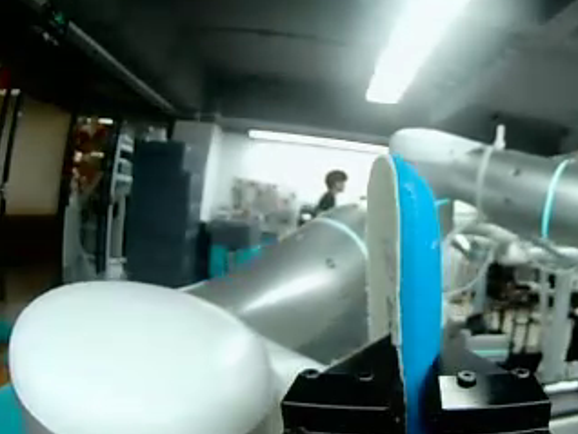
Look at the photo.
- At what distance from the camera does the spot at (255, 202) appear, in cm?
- 551.0 centimeters
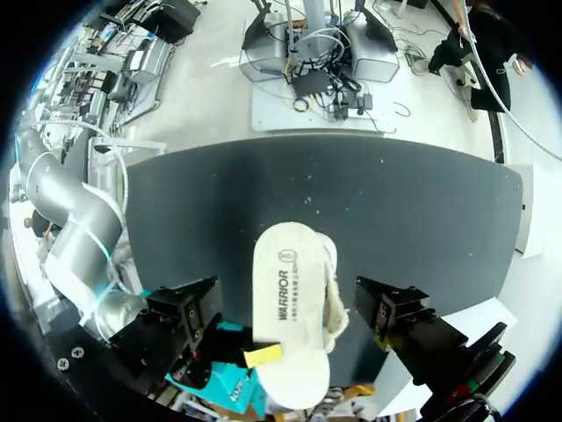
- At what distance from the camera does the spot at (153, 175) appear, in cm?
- 35.7 centimeters
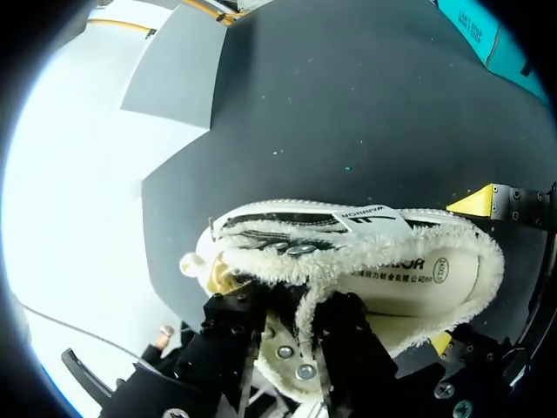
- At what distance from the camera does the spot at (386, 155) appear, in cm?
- 12.3 centimeters
